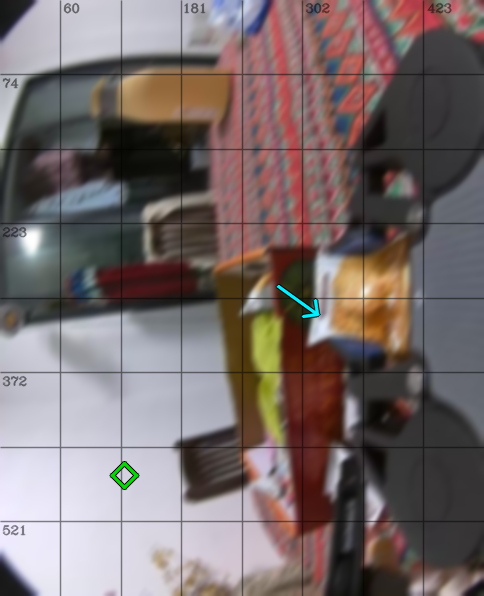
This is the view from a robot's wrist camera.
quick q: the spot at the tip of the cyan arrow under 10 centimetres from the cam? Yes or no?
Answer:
No.
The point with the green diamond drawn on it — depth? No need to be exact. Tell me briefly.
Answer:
Roughly 89 centimetres from the viewpoint.
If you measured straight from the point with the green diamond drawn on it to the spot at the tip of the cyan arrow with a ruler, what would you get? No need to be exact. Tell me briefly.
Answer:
roughly 124 centimetres
